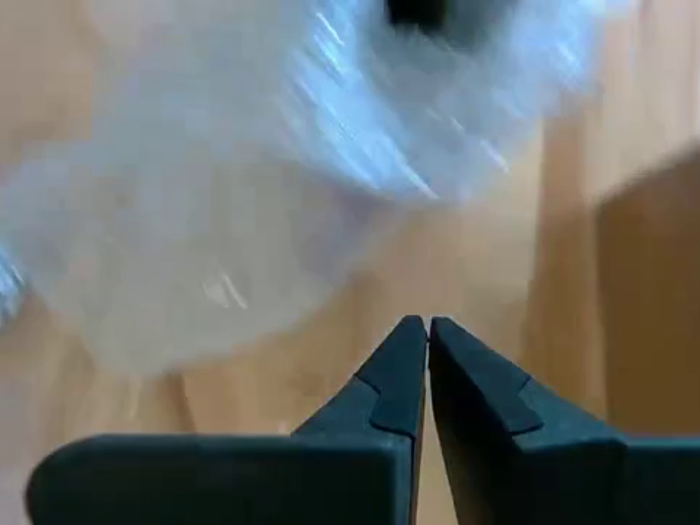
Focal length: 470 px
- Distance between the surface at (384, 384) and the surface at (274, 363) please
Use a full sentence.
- The segment joining the surface at (384, 384) and the surface at (274, 363) has a length of 4.8 inches.
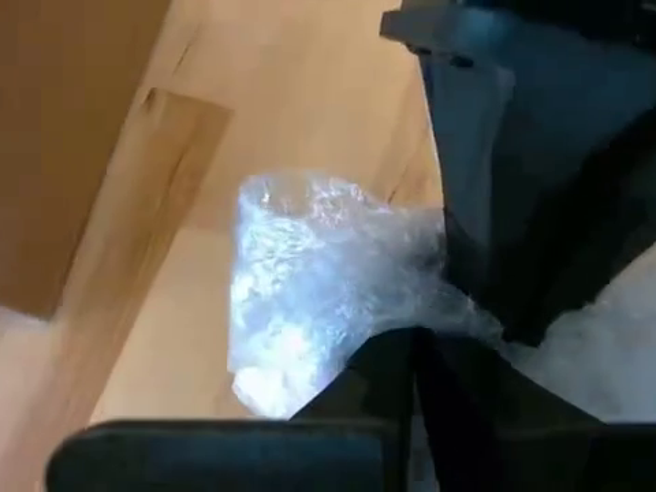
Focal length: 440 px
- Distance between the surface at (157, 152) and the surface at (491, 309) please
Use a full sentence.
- The segment joining the surface at (157, 152) and the surface at (491, 309) has a length of 7.6 inches.
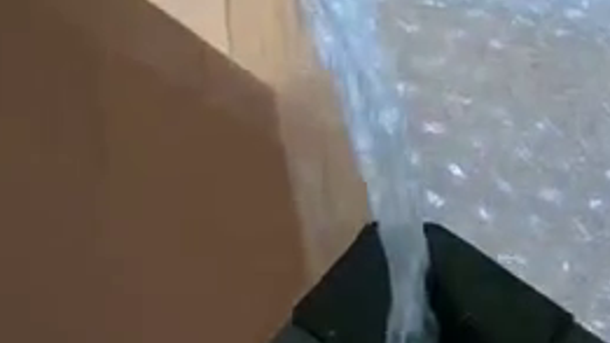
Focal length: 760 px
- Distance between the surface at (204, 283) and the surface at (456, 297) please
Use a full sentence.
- The segment joining the surface at (204, 283) and the surface at (456, 297) has a length of 8.9 inches.
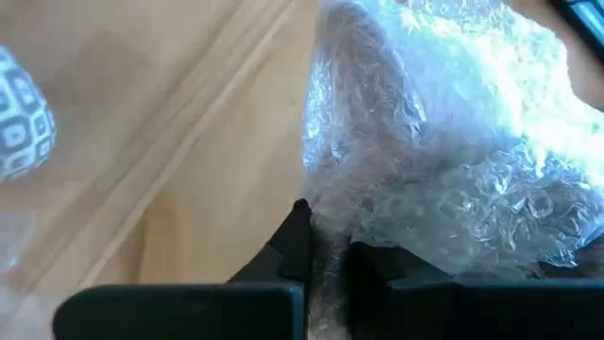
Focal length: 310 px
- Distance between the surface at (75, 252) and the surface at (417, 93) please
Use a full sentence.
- The segment joining the surface at (75, 252) and the surface at (417, 93) has a length of 7.2 inches.
